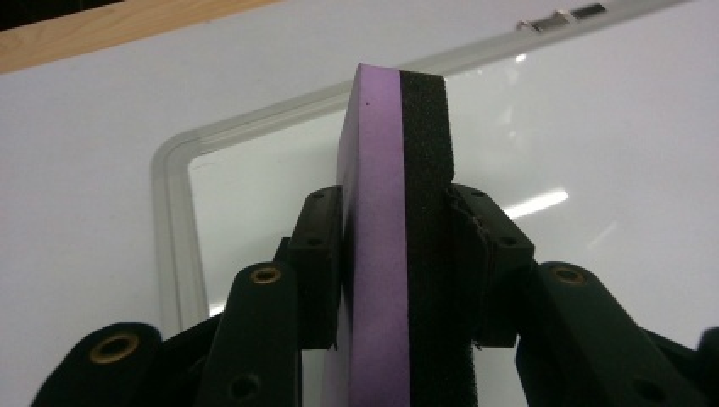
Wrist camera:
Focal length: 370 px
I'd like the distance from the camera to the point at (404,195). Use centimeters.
8.6
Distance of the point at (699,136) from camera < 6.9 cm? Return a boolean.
False
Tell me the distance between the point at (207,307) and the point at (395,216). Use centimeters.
9.9
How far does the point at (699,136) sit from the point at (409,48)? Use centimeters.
15.0
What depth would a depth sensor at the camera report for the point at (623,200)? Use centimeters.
15.3
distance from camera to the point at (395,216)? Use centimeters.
8.3
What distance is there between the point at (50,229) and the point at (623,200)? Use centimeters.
26.5
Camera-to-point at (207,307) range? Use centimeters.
14.4
